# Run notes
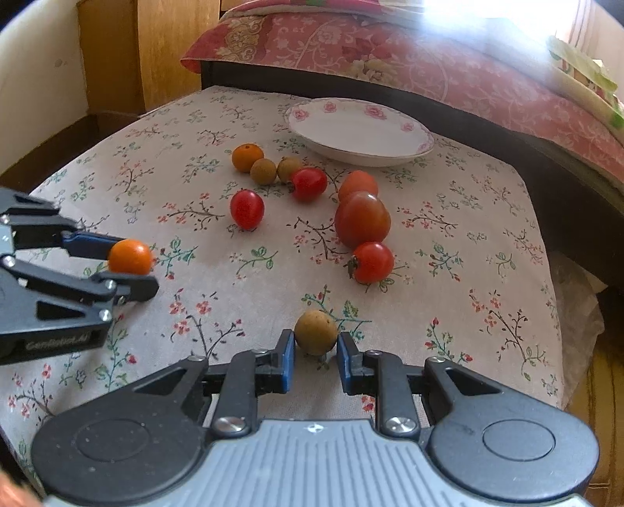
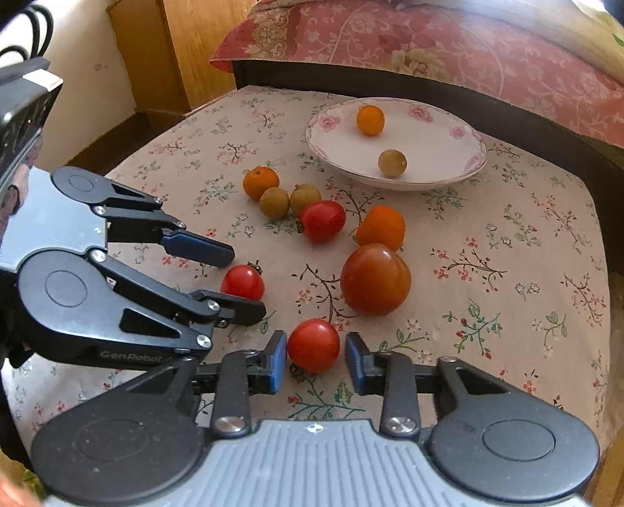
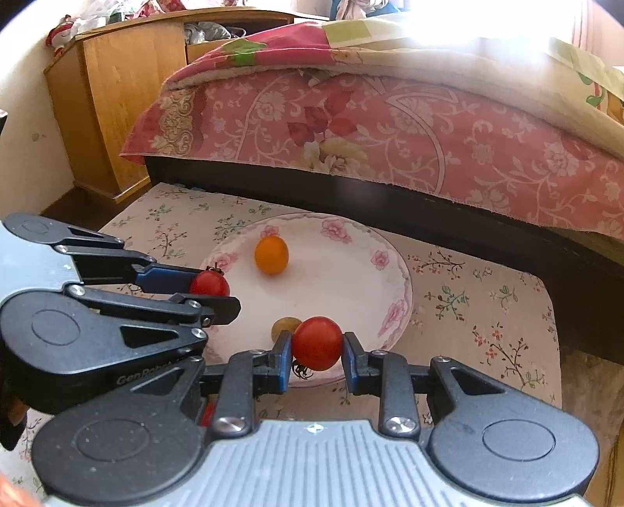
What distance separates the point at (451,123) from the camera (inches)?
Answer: 9.2 inches.
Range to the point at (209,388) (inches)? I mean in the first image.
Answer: 3.4 inches.
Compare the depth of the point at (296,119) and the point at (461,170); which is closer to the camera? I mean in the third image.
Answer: The point at (461,170).
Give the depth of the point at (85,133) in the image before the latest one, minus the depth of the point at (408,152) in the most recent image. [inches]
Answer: 20.6 inches.
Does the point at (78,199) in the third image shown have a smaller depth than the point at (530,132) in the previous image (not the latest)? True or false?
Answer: False.
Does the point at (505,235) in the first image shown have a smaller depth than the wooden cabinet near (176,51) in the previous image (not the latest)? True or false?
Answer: True.
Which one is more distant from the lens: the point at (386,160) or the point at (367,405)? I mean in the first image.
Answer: The point at (386,160).
